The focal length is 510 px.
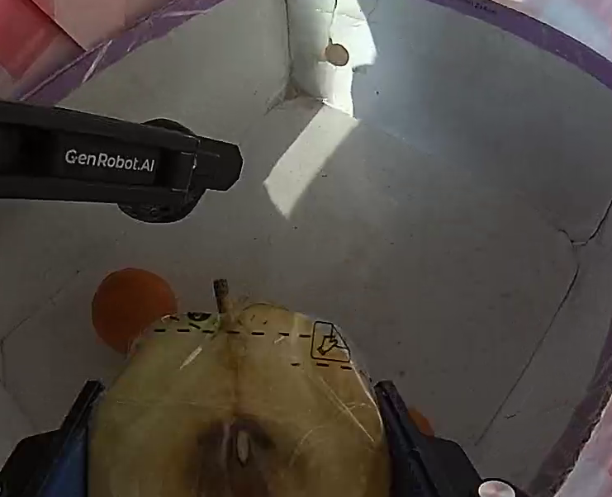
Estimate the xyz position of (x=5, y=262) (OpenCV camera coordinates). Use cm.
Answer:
(-16.5, 0.7, 24.7)

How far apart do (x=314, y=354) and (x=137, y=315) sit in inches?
6.40

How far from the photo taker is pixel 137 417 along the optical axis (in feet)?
0.300

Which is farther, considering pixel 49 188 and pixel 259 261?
pixel 259 261

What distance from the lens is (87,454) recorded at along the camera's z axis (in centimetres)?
9.1

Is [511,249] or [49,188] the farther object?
[511,249]

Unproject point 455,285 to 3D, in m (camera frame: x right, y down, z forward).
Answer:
(0.084, 0.020, 0.277)

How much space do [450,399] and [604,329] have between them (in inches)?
4.16

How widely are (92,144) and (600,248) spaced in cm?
24.7

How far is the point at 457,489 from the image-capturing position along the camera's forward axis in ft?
0.261

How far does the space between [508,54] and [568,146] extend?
0.060 m

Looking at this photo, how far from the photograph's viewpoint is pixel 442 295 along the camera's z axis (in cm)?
27.4

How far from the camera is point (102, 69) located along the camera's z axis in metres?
0.242

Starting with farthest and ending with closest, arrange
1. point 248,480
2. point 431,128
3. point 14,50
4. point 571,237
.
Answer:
point 431,128 > point 571,237 > point 14,50 > point 248,480

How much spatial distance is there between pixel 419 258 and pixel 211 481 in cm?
21.9

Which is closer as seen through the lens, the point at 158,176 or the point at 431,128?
the point at 158,176

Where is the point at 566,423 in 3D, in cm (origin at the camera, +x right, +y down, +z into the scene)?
(7.8, 5.0, 13.0)

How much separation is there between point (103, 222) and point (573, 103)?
27.9cm

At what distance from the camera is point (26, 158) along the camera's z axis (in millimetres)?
92

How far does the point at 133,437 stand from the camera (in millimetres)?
90

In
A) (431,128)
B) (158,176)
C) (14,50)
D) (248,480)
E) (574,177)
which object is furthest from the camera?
(431,128)

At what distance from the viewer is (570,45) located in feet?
0.720

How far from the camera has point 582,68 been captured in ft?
0.725
